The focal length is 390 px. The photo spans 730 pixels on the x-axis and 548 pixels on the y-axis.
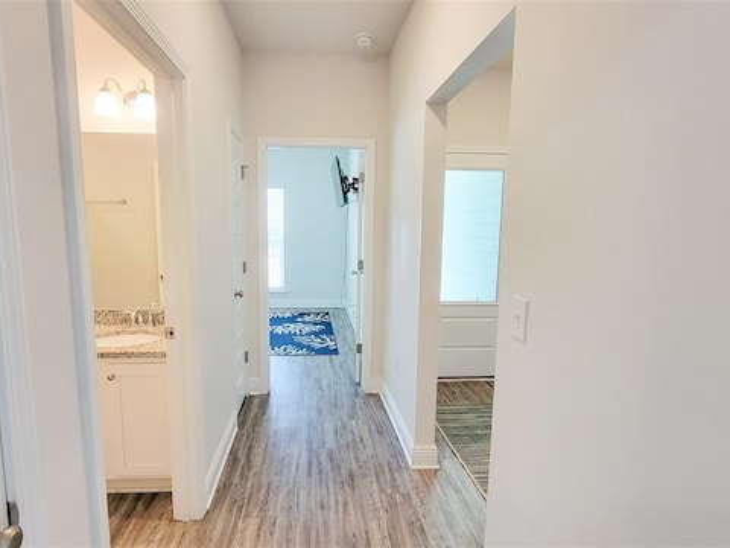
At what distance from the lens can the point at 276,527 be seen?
1877 millimetres

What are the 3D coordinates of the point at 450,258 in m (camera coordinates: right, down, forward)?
(0.78, -0.15, 3.78)

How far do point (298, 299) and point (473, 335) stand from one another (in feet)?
12.0

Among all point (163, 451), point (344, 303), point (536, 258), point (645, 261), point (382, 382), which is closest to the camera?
point (645, 261)

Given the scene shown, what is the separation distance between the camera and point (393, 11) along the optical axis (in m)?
2.55

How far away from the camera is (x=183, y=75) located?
1655 mm

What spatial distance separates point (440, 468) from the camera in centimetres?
243

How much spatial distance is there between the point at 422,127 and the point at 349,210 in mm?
4112

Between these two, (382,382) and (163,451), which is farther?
(382,382)

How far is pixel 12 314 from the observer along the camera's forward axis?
70cm

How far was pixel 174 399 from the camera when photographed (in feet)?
5.69

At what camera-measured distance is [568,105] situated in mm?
1032

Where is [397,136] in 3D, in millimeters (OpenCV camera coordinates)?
(226, -1007, 2926)

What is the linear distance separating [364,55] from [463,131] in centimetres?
104

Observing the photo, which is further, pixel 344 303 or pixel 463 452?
pixel 344 303

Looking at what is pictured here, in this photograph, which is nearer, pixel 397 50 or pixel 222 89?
pixel 222 89

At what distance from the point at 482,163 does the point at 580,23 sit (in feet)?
8.70

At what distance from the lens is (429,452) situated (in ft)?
7.95

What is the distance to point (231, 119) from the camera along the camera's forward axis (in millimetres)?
2646

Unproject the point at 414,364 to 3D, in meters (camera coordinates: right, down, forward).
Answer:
(0.29, 0.55, 2.42)

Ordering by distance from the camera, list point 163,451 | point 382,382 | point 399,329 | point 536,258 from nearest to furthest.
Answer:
point 536,258
point 163,451
point 399,329
point 382,382

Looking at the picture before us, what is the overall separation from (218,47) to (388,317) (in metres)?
2.23

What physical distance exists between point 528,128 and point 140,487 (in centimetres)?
243
